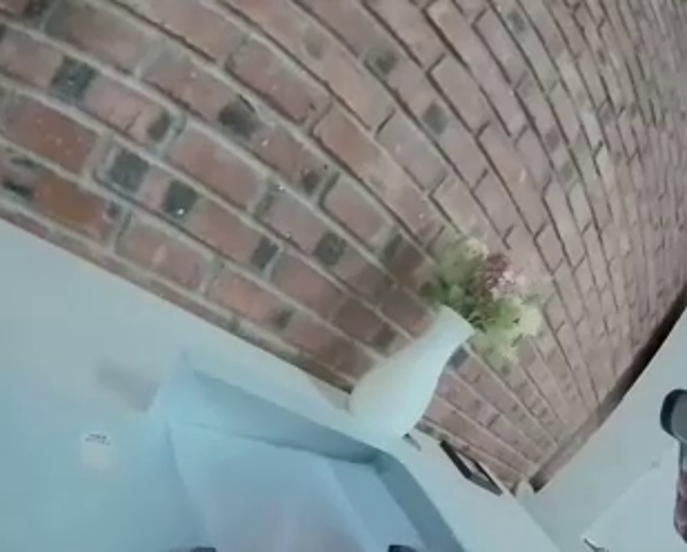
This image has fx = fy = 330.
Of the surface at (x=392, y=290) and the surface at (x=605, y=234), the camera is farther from the surface at (x=605, y=234).
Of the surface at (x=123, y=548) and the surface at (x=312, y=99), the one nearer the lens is the surface at (x=123, y=548).
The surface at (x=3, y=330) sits 16.7 cm from the camera.
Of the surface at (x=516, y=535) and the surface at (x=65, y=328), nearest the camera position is the surface at (x=65, y=328).
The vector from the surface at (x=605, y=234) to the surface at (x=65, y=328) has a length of 106.0 cm.
